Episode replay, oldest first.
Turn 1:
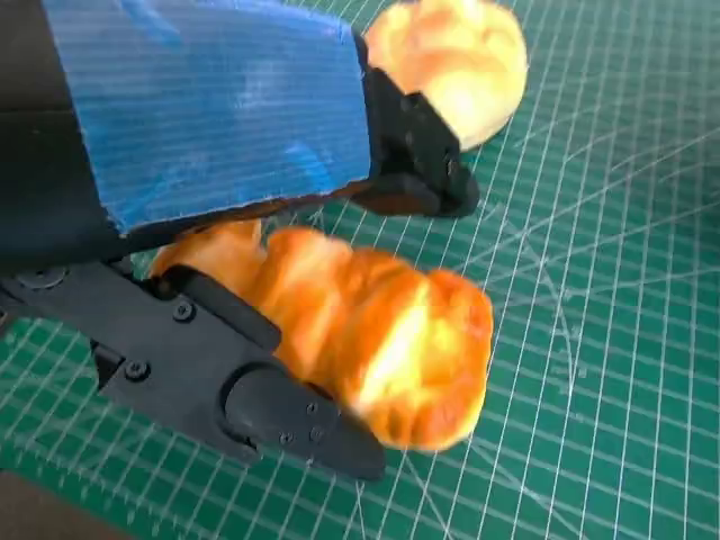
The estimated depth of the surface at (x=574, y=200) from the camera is nineteen centimetres.
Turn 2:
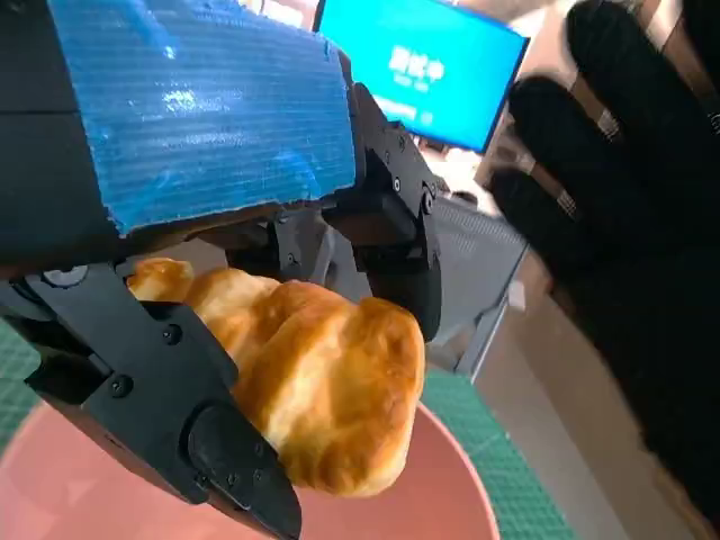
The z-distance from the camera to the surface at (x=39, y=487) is fifteen centimetres.
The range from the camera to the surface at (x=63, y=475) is sixteen centimetres.
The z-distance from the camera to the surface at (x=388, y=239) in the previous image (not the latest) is nineteen centimetres.
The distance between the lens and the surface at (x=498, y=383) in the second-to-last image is sixteen centimetres.
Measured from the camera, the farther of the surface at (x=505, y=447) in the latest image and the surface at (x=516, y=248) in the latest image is the surface at (x=516, y=248) in the latest image.
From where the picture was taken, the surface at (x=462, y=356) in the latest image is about one hundred fourteen centimetres away.
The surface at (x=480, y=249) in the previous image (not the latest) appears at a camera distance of eighteen centimetres.
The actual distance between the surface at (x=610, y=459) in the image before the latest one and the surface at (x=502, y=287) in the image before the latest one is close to seven centimetres.
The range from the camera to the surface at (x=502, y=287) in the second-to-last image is seventeen centimetres.
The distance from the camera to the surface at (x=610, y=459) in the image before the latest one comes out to fourteen centimetres.
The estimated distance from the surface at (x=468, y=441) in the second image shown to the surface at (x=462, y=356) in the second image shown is seventy-seven centimetres.
